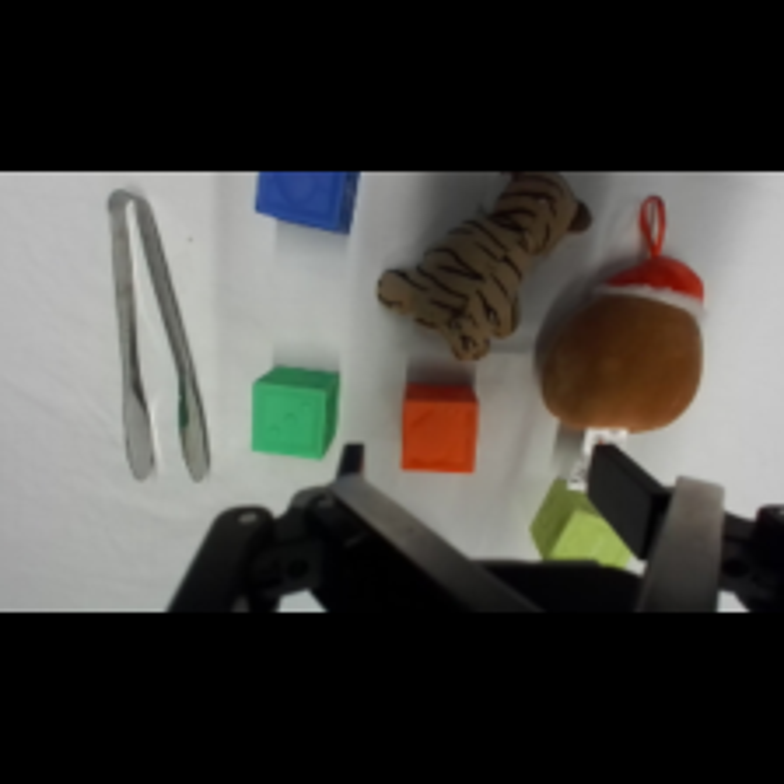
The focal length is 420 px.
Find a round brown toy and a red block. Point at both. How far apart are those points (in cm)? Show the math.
Round brown toy: pixel (621, 351), depth ≈ 27.5 cm
Red block: pixel (439, 428), depth ≈ 30.9 cm
Gap across the image ≈ 12.6 cm
Depth gap = 30.9 - 27.5 = 3.4 cm
Straight-line distance = √(gap across the image² + depth gap²) = √(12.6² + 3.4²) = 13.1 cm
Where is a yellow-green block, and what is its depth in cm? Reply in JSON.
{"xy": [579, 526], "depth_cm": 32.8}
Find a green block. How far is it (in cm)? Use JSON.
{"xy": [295, 411], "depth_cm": 31.4}
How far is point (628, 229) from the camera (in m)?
0.314
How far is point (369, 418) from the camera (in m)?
0.364
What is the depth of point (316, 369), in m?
0.355
